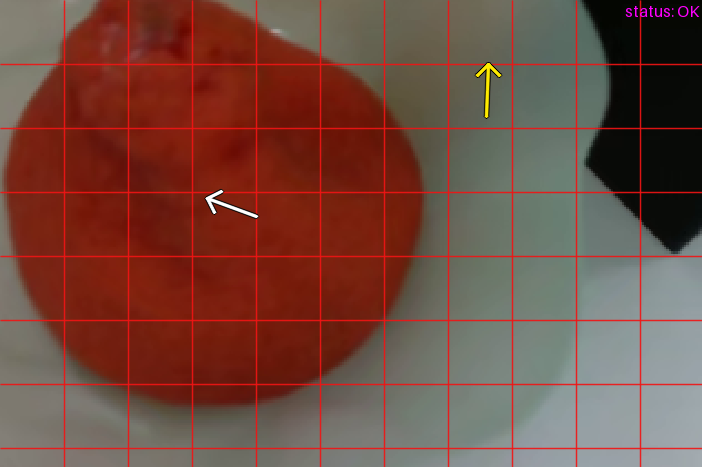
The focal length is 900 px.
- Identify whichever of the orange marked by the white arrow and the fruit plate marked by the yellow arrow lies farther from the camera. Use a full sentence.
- Between the fruit plate marked by the yellow arrow and the orange marked by the white arrow, the one that lies farther from the camera is the fruit plate.
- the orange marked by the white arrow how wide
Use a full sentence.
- The real width of the orange marked by the white arrow is roughly 8.3 centimeters.
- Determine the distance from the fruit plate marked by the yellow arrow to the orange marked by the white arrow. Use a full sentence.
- Taking depth into account, the fruit plate marked by the yellow arrow and the orange marked by the white arrow are 8.0 centimeters apart.
